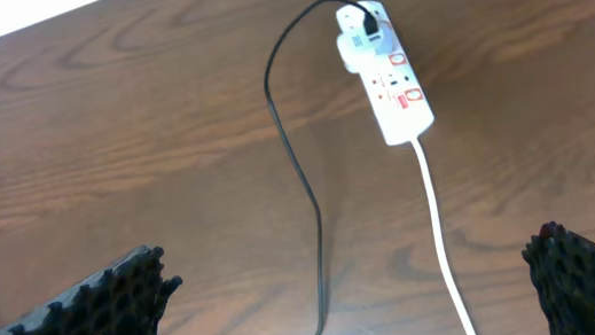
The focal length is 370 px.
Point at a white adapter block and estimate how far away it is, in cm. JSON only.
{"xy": [374, 54], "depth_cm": 46.5}
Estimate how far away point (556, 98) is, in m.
0.460
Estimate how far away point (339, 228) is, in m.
0.449
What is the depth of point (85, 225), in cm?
50.1
